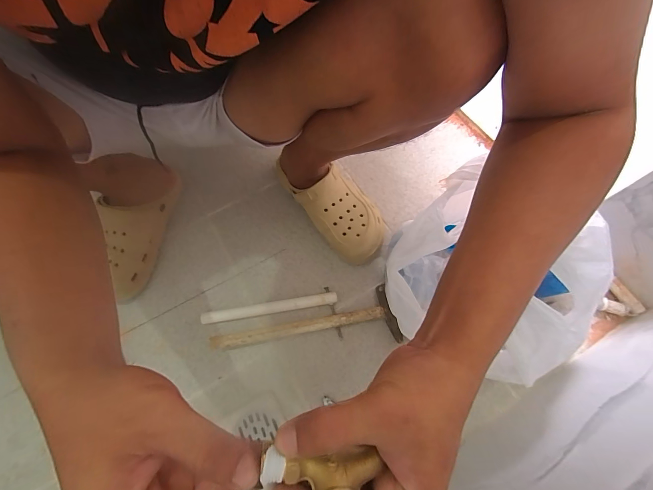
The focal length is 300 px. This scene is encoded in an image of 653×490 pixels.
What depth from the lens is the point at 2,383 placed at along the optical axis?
513 millimetres

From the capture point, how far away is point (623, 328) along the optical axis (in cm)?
49.7

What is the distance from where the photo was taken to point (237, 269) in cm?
58.5

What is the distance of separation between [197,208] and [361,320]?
402 mm

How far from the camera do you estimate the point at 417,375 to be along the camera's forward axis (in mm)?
185

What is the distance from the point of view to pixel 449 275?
0.247 meters

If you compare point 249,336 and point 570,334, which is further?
point 249,336

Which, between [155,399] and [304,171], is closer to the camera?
[155,399]

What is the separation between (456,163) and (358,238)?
0.299 metres

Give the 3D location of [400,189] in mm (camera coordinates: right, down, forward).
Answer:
(155, -117, 636)

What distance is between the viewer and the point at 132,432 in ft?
0.519

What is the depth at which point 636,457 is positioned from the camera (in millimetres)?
253

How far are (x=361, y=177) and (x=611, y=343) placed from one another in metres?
0.524

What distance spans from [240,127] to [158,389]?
31.4cm

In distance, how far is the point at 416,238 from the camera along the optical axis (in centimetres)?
39.0

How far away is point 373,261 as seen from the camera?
586 millimetres

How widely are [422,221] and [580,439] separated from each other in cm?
27.7

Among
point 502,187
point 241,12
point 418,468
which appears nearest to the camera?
point 418,468

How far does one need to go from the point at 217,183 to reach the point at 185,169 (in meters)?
0.073

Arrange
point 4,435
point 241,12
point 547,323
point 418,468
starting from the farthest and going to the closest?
1. point 4,435
2. point 547,323
3. point 241,12
4. point 418,468

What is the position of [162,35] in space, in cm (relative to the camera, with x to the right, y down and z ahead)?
(-18.5, -23.7, 34.4)

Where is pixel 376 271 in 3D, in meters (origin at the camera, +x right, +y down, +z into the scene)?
(0.095, 0.050, 0.578)
